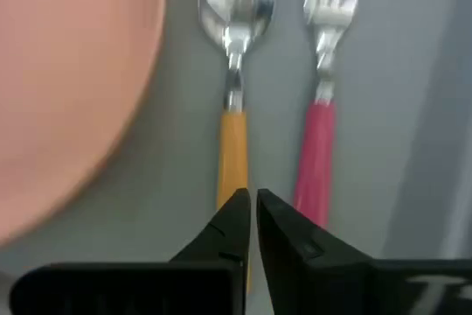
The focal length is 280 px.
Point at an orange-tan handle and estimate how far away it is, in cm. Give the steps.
Position in the image: (233, 154)
Edge pixels: (219, 160), (246, 161)
Size in the image = √((246 - 219)² + (161 - 160)²) = 27 px
True size ≈ 1.5 cm
Depth = focal length · true size / size in the image = 280 · 1.5 / 27 = 15.6 cm
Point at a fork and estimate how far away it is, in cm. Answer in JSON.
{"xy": [329, 13], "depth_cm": 17.6}
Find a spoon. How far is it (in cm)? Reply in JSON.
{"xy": [235, 20], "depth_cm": 17.7}
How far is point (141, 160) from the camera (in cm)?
17.6
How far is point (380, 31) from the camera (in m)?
0.18
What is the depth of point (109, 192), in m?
0.17
